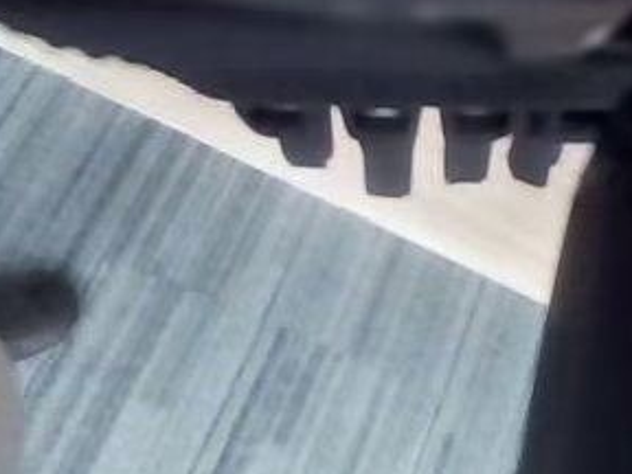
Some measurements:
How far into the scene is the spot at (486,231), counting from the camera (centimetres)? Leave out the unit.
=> 60.9
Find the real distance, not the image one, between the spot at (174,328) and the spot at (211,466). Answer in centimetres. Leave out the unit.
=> 12.5
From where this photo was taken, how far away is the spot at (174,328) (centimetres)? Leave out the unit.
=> 61.4
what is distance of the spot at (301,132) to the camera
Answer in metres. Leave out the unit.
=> 0.102
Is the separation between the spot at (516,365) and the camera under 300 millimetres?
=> No
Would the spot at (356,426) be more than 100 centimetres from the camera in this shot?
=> No
